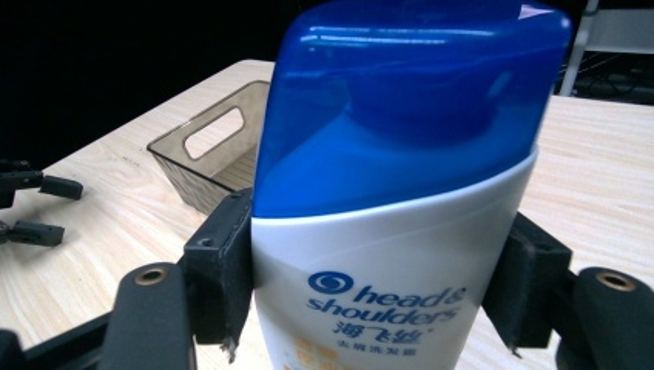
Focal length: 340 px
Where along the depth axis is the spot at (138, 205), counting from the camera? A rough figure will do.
39 centimetres

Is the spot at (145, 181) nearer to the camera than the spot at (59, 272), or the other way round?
the spot at (59, 272)

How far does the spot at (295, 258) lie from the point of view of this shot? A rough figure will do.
7 centimetres

